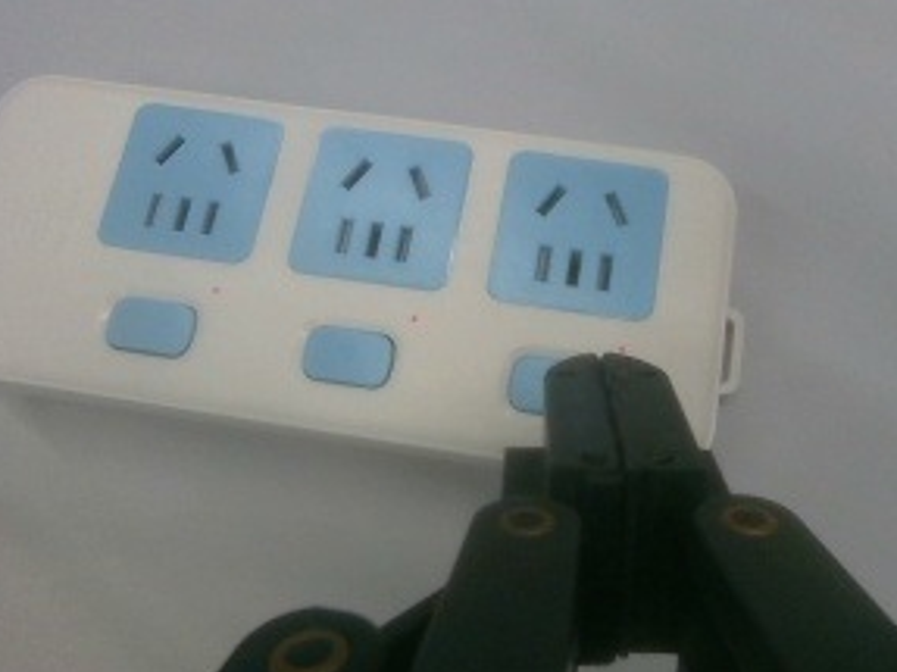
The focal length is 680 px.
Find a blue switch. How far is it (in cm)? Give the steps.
Position in the image: (151, 323)
Opposite edges: (111, 320), (191, 333)
Apparent size = sqrt((191 - 111)^2 + (333 - 320)^2) = 81 px
True size: about 1.7 cm
Depth = focal length * true size / apparent size = 680 * 1.7 / 81 = 14.3 cm
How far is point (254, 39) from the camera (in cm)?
18.6
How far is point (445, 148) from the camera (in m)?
0.145
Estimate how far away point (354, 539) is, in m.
0.156
